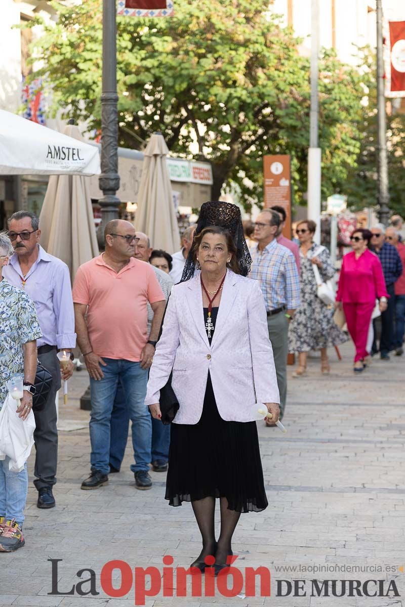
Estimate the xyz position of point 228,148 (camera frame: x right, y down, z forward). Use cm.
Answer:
(59, -359, 2306)

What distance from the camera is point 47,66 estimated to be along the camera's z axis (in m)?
20.2

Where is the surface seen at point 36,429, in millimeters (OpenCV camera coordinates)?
(-1106, 837, 6629)

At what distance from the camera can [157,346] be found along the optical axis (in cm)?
534

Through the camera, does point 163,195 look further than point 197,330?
Yes

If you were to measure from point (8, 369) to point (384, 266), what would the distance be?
1042cm

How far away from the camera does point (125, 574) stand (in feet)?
17.1

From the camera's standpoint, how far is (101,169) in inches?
389

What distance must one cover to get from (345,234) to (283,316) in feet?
54.1

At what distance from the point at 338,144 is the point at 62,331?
17245 millimetres

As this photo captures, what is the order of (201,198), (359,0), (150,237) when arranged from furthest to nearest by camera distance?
(359,0)
(201,198)
(150,237)

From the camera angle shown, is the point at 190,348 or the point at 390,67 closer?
the point at 190,348

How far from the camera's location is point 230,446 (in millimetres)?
5176

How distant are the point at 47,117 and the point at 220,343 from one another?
16.5 meters

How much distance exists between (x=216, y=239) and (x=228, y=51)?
643 inches

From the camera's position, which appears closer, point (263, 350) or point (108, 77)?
point (263, 350)

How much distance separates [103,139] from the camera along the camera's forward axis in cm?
951

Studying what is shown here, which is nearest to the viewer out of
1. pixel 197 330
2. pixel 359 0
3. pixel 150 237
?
pixel 197 330

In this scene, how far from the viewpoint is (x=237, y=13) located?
21234mm

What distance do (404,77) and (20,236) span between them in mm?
15126

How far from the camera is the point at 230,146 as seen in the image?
896 inches

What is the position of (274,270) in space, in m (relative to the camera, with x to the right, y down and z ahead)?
(0.67, -0.31, 9.35)

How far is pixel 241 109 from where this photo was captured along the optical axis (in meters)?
21.8
